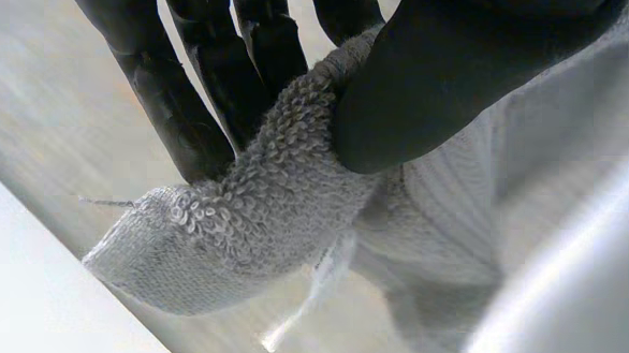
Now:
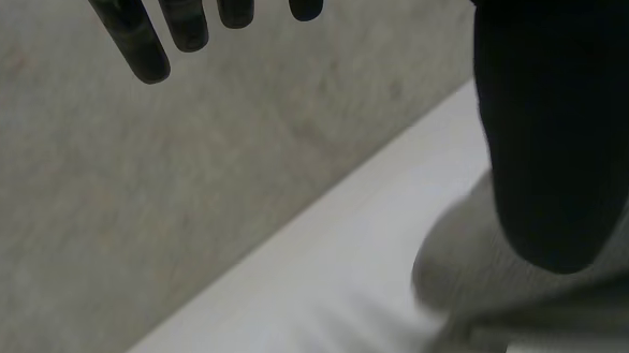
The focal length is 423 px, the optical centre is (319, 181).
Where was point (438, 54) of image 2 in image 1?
out of view
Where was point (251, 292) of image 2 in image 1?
[558, 331]
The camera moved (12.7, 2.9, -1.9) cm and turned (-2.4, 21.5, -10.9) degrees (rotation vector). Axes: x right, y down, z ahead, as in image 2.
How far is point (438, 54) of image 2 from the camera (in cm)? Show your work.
Same point in image 1: out of view, so can't triangulate
Estimated depth ≈ 77.2 cm
